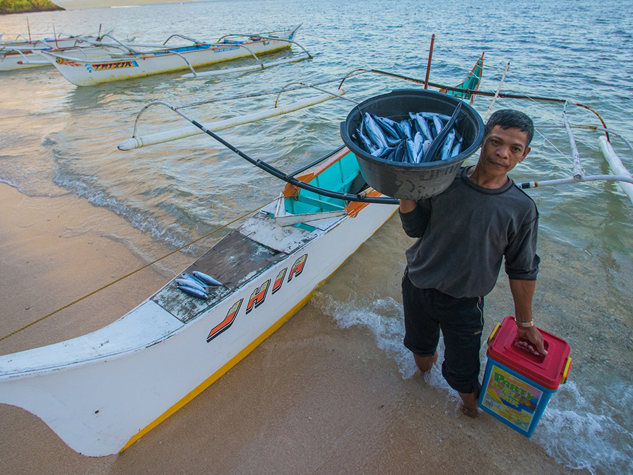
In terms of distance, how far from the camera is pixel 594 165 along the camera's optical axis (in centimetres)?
735

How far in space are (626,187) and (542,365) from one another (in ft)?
16.5

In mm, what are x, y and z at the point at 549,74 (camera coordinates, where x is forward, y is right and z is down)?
(13479, 8018, -5663)

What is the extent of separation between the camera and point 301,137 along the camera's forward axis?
349 inches

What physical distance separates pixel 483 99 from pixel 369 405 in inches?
406

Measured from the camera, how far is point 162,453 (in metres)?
2.64

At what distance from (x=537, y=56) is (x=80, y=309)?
64.2 ft

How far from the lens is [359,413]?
119 inches

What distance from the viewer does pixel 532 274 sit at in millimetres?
2074

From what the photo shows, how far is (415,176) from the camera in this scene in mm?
1700

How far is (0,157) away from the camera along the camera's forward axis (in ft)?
24.1

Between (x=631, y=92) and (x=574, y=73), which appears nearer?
(x=631, y=92)

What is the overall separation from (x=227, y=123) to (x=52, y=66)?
68.1 feet

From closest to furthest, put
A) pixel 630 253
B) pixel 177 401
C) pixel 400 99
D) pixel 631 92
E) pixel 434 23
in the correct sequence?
pixel 400 99
pixel 177 401
pixel 630 253
pixel 631 92
pixel 434 23

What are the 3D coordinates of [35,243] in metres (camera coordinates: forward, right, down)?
(4.68, -3.63, 0.08)

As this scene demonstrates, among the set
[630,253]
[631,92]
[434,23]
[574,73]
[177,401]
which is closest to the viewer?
[177,401]

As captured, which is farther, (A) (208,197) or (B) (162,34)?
(B) (162,34)

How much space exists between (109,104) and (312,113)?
664 centimetres

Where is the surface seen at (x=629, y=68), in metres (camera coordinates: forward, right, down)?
(13.88, 11.00, -5.98)

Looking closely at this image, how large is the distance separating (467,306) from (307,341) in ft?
5.76

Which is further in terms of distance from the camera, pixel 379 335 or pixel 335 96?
pixel 335 96

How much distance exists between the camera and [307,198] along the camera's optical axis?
4.26 meters

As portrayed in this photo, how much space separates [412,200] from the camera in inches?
80.6
